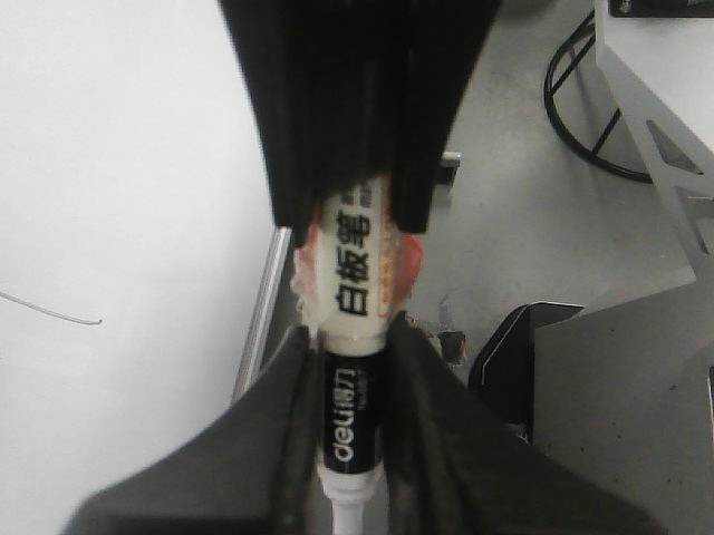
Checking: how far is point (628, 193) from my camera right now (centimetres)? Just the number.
118.5
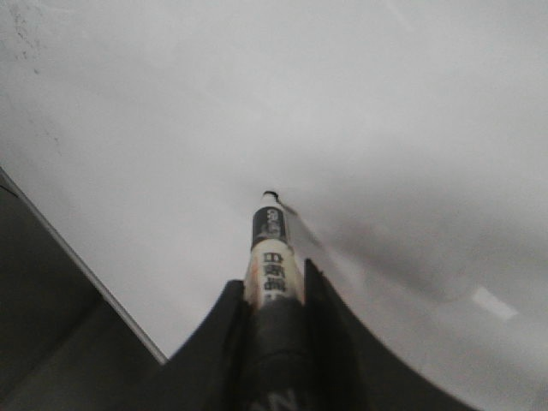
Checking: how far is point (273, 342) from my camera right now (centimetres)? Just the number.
8.0
